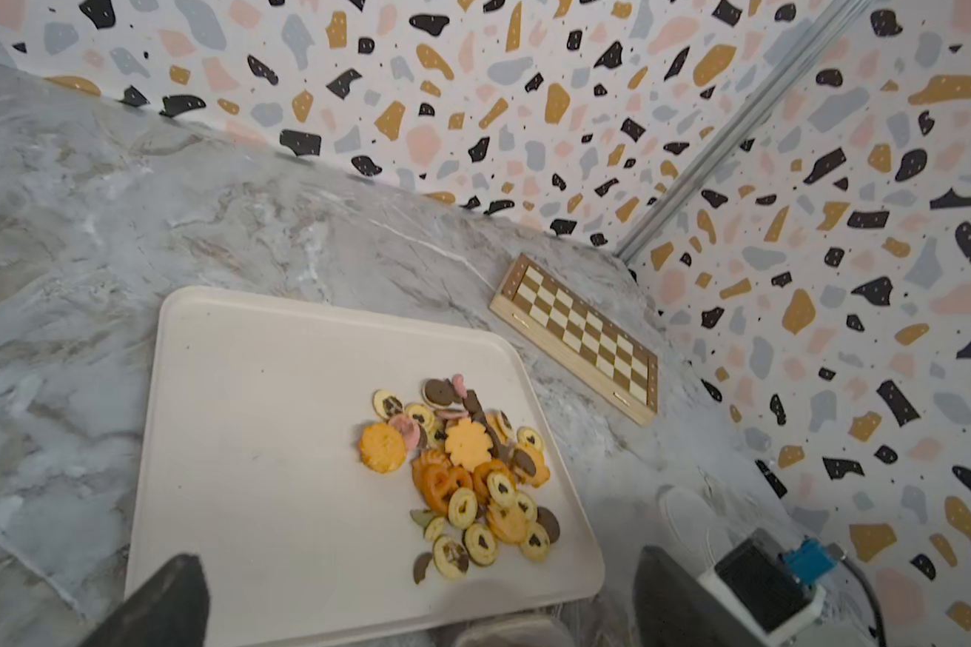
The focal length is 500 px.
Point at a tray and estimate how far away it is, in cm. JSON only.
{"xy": [256, 492], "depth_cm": 35.0}
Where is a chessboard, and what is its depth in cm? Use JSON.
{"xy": [532, 301], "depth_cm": 63.6}
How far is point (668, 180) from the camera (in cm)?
91.0
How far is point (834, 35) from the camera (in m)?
0.742
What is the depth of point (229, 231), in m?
0.502
